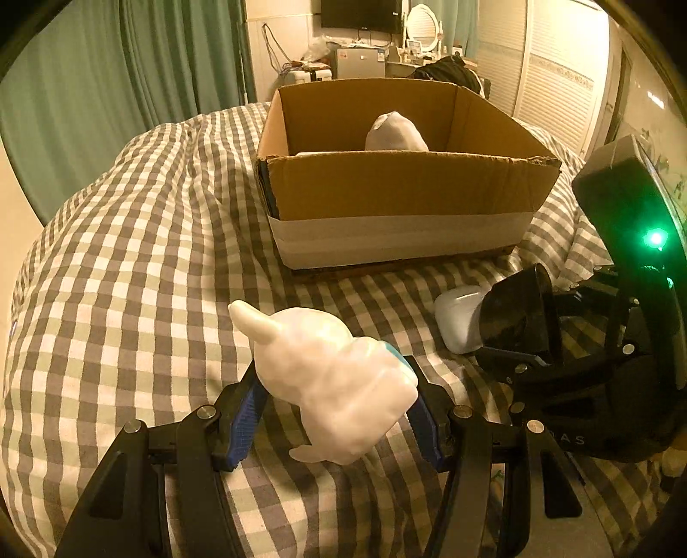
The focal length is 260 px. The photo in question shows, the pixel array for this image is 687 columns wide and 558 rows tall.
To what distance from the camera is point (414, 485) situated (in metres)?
0.118

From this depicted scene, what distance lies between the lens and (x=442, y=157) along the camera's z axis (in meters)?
0.130

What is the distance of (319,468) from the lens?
115 mm

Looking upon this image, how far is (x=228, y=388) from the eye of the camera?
92mm

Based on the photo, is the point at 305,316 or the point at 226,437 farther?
the point at 305,316

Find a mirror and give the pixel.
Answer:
(423, 21)

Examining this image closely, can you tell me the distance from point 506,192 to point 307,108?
22.5 cm

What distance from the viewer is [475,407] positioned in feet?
0.472

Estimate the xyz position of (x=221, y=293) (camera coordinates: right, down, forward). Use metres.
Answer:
(-0.074, 0.000, 0.164)

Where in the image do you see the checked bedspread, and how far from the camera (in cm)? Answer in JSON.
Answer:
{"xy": [142, 266], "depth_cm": 13.5}

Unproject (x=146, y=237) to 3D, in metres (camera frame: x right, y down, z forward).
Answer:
(-0.132, -0.040, 0.150)

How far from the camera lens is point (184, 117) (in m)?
1.553

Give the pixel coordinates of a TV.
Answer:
(360,15)

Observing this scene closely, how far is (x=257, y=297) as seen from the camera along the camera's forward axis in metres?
0.172

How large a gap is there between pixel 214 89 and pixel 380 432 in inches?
96.31

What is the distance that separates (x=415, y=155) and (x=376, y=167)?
0.078 ft

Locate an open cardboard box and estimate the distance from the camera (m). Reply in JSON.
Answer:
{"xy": [399, 189], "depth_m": 0.148}

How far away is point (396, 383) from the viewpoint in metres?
0.081

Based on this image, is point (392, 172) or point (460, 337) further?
point (460, 337)

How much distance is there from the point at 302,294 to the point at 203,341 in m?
0.090

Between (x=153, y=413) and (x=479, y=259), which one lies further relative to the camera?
(x=479, y=259)
